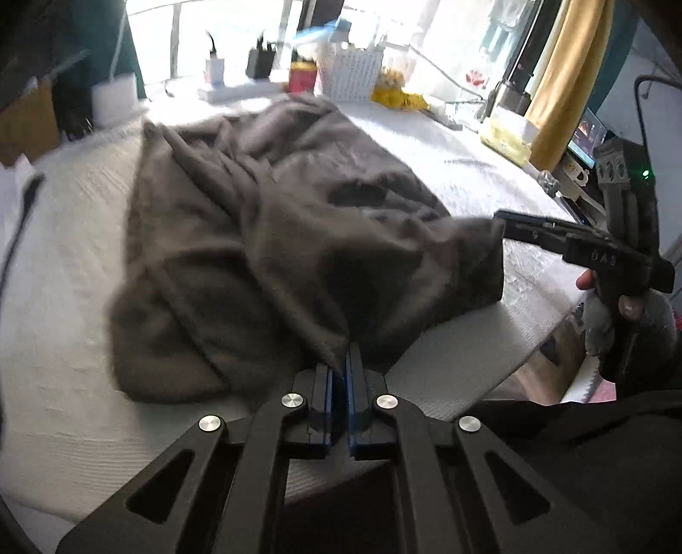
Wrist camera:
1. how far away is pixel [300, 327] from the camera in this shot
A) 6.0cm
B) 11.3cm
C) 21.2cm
B)
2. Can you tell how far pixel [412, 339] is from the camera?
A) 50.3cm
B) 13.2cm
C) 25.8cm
B)
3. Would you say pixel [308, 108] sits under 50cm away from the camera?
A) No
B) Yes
B)
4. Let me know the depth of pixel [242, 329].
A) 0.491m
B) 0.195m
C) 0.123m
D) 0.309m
C)
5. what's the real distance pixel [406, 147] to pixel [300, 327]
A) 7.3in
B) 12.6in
B)
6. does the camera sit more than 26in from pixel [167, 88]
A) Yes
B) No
B)
